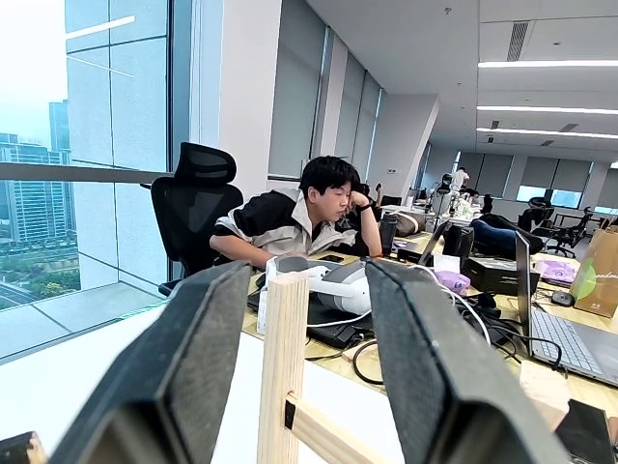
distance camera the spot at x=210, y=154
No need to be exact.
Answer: 49 inches
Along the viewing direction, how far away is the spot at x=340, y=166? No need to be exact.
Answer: 44 inches
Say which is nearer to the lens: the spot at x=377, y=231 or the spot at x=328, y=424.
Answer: the spot at x=328, y=424
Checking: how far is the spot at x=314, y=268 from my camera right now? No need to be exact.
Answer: 32 inches
